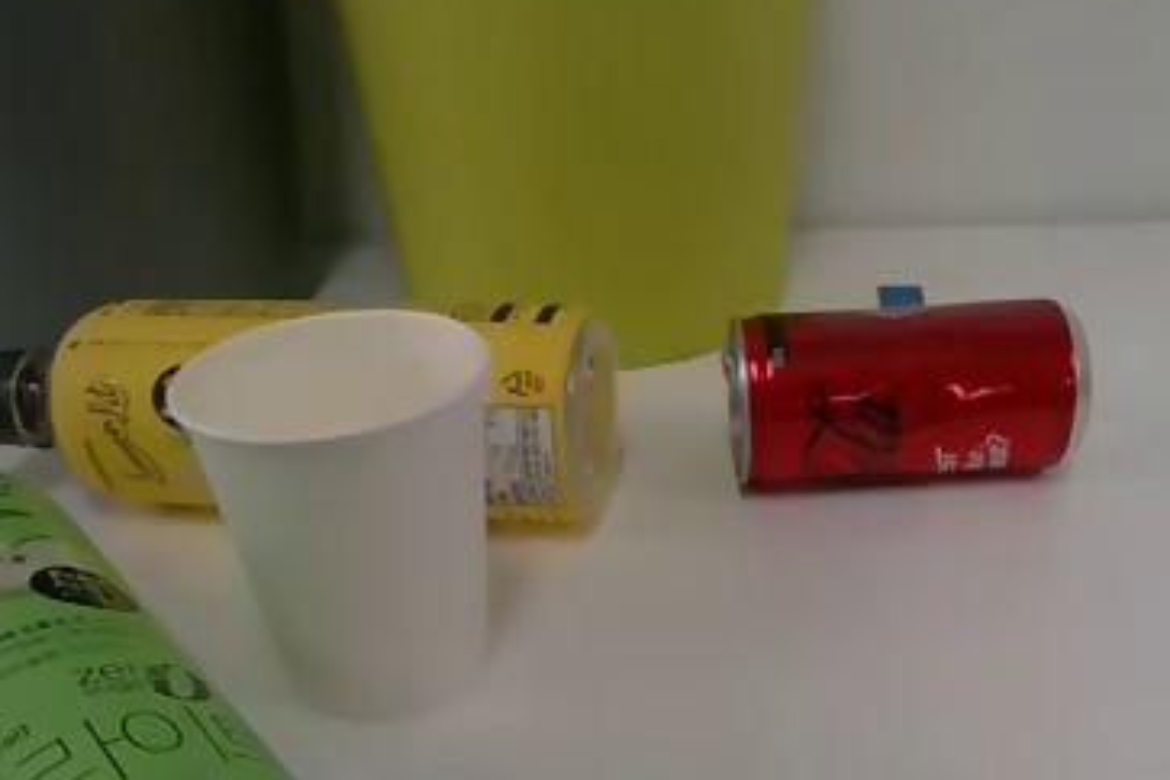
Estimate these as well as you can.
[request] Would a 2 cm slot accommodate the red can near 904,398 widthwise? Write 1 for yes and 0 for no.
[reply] 0
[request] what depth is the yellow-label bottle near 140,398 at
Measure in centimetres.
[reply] 36.8 cm.
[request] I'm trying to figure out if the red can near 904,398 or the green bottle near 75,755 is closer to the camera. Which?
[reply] The green bottle.
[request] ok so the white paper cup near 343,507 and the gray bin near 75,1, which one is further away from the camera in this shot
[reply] The gray bin.
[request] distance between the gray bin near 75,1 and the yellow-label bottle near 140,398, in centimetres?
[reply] 15.9 cm.
